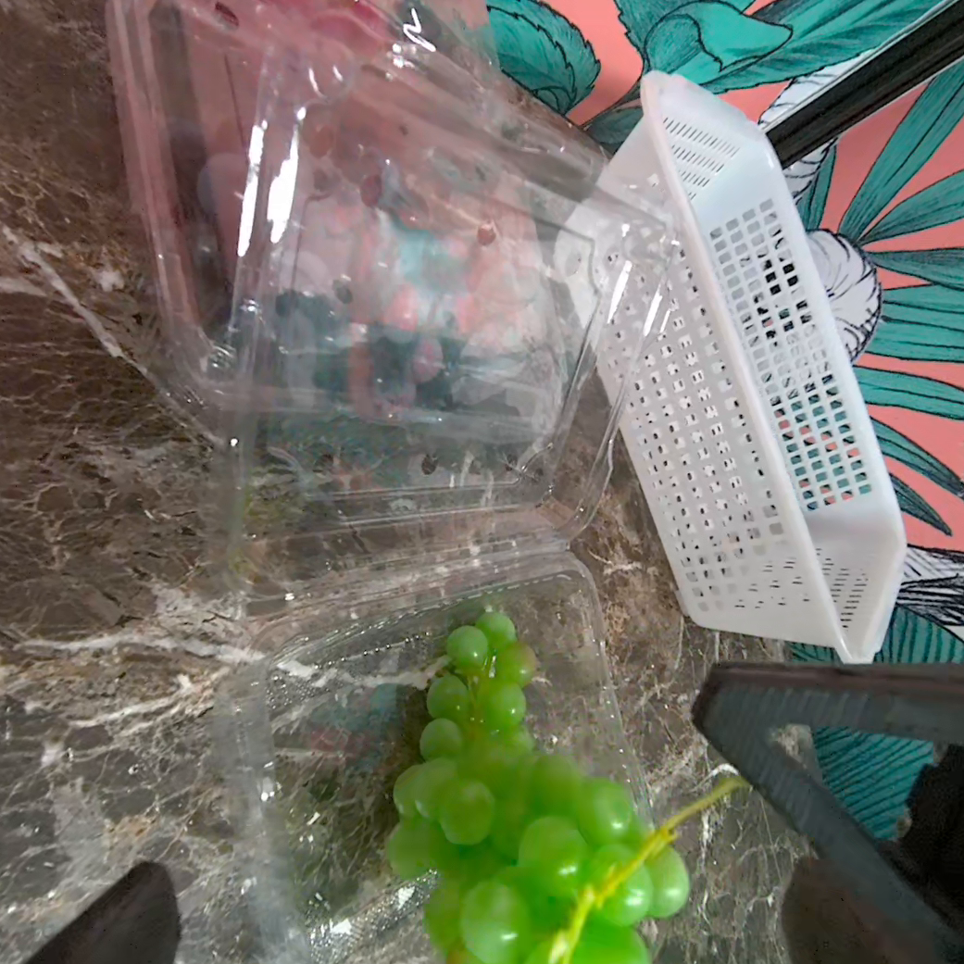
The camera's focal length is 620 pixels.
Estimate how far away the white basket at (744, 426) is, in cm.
33.3
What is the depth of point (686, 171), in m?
0.472
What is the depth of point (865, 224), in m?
0.591
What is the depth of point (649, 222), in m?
0.360
